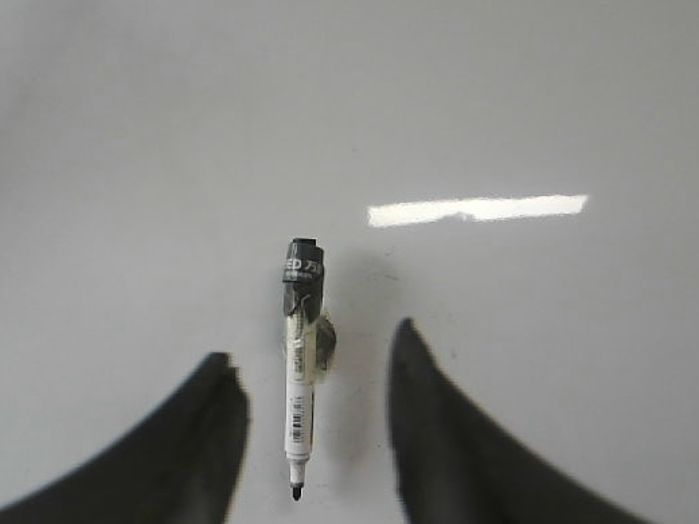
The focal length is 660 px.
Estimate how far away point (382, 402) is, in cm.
36.6
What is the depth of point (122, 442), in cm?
8.7
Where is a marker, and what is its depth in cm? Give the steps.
Position in the image: (299, 366)
Endpoints: (303, 238), (303, 485)
Span in pixels = 485 − 238 = 247 px
True span ≈ 13.1 cm
Depth = focal length × true span ÷ span in pixels = 660 × 13.1 ÷ 247 = 35.0 cm
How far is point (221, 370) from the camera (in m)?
0.108
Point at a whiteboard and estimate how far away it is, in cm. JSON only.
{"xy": [535, 77], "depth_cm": 36.8}
